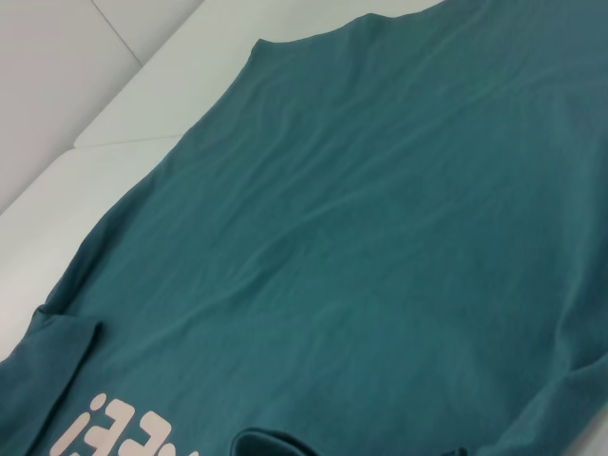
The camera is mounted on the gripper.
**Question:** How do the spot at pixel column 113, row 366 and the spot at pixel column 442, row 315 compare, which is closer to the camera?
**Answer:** the spot at pixel column 442, row 315

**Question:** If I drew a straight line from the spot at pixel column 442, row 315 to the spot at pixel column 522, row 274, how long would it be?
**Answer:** about 4.6 centimetres

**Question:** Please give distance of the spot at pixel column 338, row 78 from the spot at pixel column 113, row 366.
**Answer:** about 33.5 centimetres

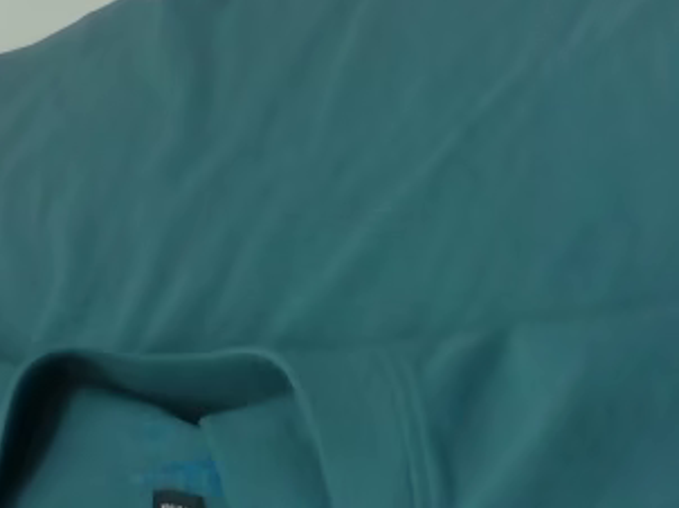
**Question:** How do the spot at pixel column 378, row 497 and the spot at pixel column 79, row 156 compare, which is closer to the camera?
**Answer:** the spot at pixel column 378, row 497

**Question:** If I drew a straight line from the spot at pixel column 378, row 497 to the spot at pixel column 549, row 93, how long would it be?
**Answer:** about 12.9 centimetres

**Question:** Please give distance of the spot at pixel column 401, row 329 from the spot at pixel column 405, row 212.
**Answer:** about 4.4 centimetres

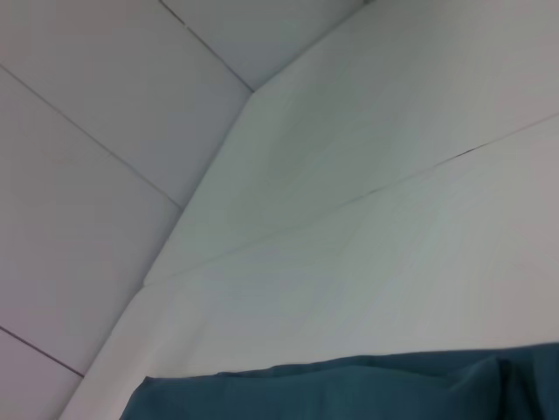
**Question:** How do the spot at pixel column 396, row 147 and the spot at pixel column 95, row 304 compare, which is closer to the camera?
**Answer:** the spot at pixel column 396, row 147

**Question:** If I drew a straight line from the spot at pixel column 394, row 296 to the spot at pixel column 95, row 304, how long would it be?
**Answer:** about 67.8 centimetres

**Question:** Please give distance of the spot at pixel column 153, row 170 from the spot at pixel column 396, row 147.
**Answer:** about 62.9 centimetres

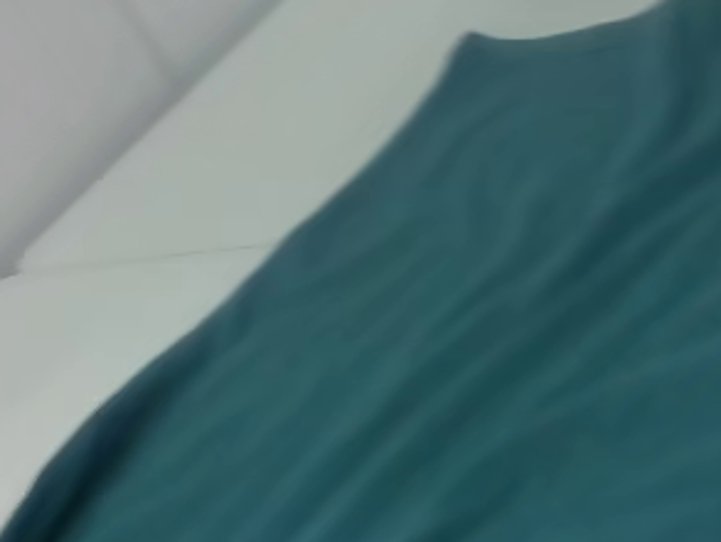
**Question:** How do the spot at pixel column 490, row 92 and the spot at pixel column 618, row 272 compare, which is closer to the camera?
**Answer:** the spot at pixel column 618, row 272

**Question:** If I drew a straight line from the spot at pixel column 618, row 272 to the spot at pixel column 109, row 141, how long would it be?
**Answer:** about 58.2 centimetres

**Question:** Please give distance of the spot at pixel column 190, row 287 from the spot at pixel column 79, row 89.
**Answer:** about 30.9 centimetres

